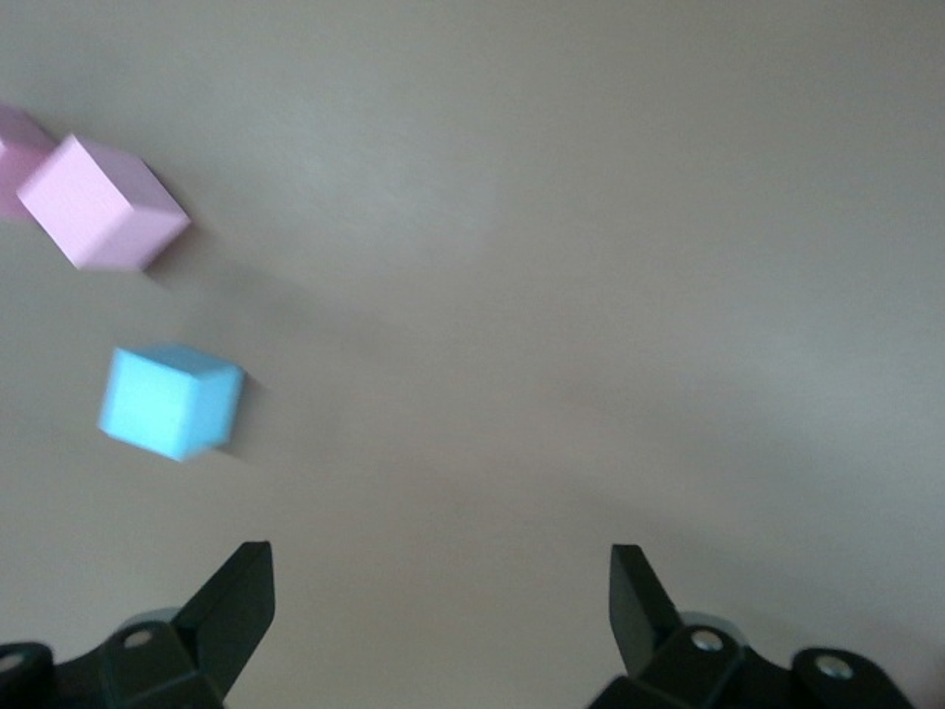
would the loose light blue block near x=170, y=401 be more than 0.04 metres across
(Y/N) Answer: Y
